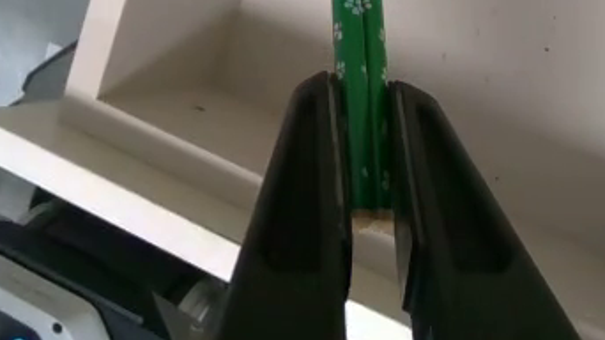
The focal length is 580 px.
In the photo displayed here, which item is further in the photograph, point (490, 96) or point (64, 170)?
point (490, 96)

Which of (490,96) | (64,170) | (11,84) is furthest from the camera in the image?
(11,84)

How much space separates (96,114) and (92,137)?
0.012 m

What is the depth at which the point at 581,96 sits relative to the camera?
351 millimetres

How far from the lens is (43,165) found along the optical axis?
25.7cm

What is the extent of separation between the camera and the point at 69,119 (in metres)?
0.291

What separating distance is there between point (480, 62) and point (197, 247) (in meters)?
0.222

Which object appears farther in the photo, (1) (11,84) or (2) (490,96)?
(1) (11,84)

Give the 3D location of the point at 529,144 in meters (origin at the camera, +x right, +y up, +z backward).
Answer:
(0.147, 0.017, -0.370)

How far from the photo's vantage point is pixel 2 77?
36.44 inches

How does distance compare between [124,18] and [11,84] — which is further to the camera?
[11,84]

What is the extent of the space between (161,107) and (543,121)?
23.7cm

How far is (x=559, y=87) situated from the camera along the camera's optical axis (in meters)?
0.354

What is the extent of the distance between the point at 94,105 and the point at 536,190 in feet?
0.901

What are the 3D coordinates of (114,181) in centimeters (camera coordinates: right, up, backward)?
(-8.2, -0.4, -25.5)

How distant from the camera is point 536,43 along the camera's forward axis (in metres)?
0.351

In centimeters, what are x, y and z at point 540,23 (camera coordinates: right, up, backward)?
(14.8, 9.1, -34.7)

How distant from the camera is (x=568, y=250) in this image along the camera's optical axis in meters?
0.359

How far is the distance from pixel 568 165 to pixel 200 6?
0.835ft

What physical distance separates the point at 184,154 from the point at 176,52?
0.097m

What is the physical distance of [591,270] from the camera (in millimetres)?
335

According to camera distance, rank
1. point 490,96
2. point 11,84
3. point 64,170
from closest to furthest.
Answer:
point 64,170
point 490,96
point 11,84

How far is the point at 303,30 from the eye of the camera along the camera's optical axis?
0.395 meters
